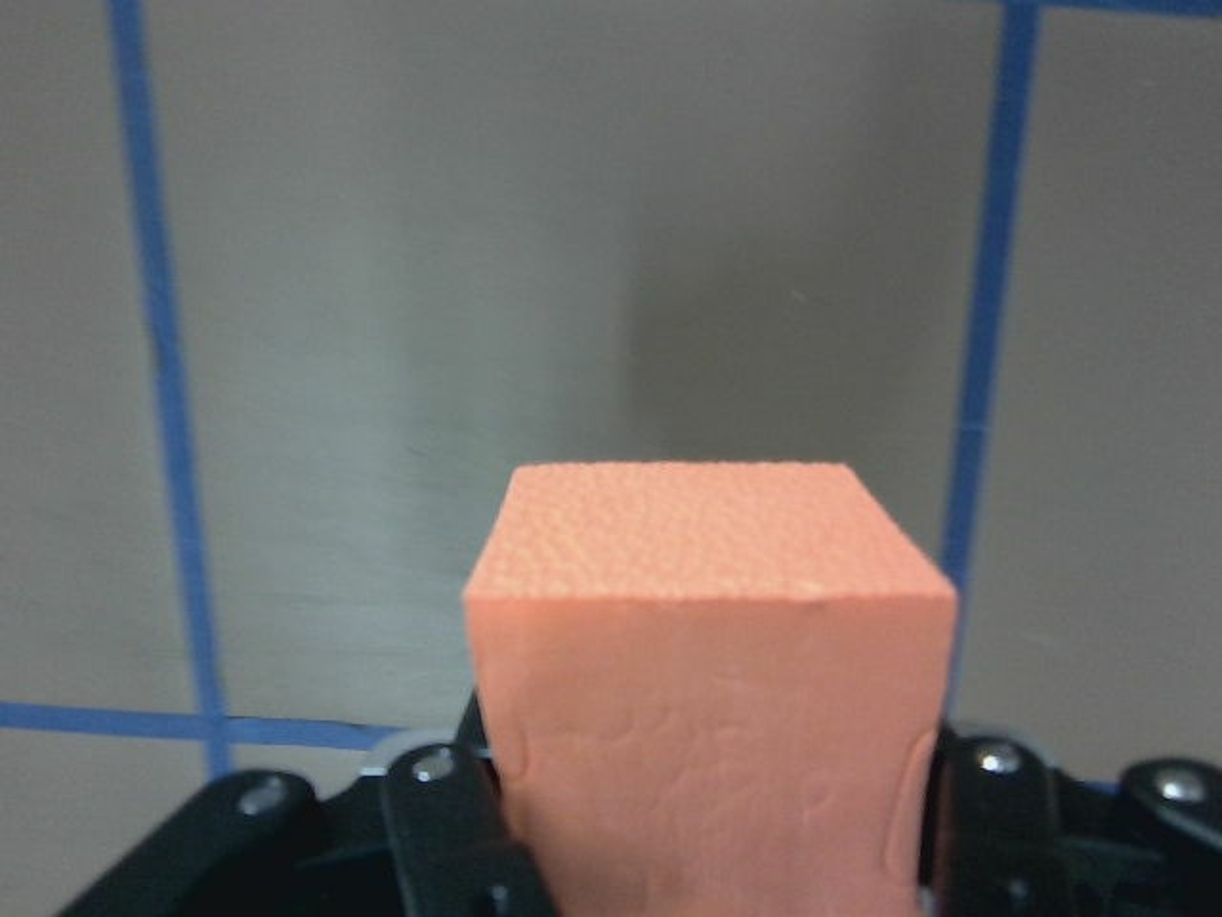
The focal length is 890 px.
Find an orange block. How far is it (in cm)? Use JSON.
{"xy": [711, 644], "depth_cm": 10.8}
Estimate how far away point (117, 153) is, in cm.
24.0
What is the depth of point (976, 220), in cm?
24.2
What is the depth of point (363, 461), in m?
0.262
